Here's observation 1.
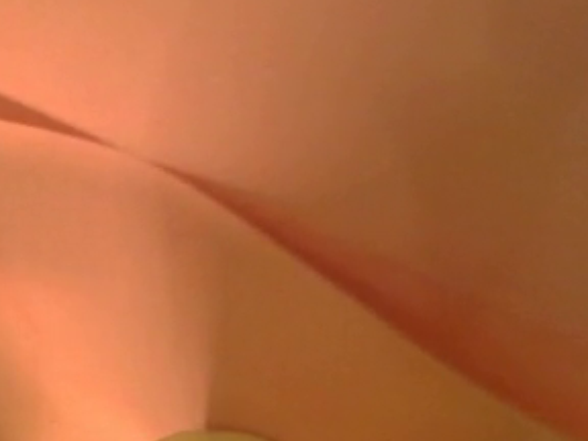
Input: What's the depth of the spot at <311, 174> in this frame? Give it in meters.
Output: Approx. 0.07 meters
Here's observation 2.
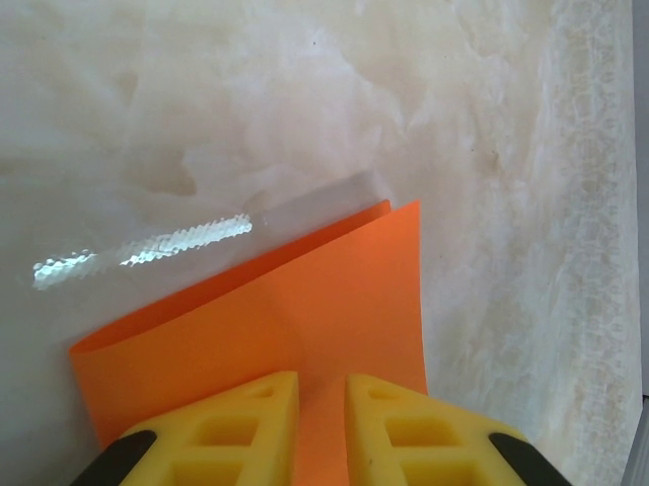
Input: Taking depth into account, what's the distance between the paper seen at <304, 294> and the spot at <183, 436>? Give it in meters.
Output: Approx. 0.05 meters
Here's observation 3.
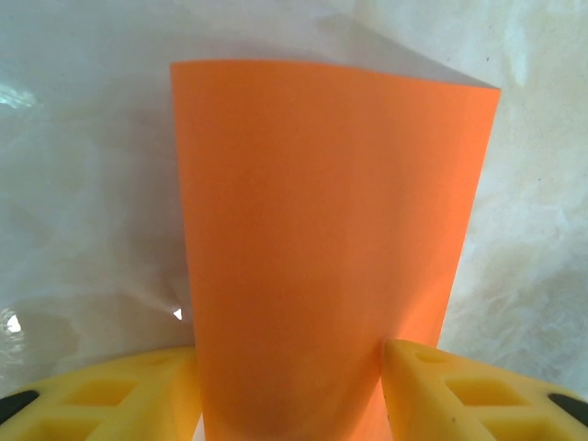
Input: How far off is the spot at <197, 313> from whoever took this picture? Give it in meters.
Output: Approx. 0.09 meters
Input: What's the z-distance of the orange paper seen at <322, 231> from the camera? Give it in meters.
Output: Approx. 0.08 meters
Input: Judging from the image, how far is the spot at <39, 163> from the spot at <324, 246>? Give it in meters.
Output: Approx. 0.06 meters
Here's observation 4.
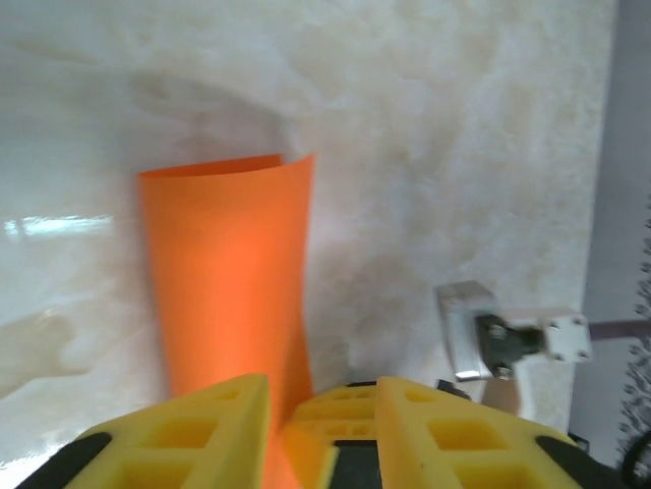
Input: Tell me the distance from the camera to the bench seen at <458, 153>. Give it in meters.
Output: Approx. 0.29 meters
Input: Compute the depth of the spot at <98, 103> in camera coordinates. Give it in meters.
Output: Approx. 0.14 meters
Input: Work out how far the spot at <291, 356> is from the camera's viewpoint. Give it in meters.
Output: Approx. 0.21 meters
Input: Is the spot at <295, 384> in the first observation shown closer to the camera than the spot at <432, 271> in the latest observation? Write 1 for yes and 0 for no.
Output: 1
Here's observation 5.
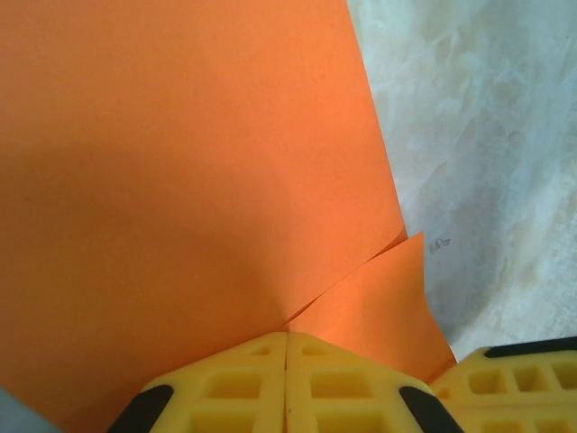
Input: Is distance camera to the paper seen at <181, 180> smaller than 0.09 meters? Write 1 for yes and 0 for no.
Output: 1
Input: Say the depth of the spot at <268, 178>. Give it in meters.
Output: Approx. 0.08 meters
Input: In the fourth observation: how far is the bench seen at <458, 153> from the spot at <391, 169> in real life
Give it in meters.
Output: Approx. 0.08 meters
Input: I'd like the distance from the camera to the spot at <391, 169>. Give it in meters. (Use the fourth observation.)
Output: Approx. 0.25 meters
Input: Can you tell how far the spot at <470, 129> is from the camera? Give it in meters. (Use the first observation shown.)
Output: Approx. 0.07 meters
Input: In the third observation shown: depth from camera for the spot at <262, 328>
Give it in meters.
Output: Approx. 0.09 meters
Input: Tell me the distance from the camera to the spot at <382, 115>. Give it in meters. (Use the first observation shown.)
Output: Approx. 0.07 meters
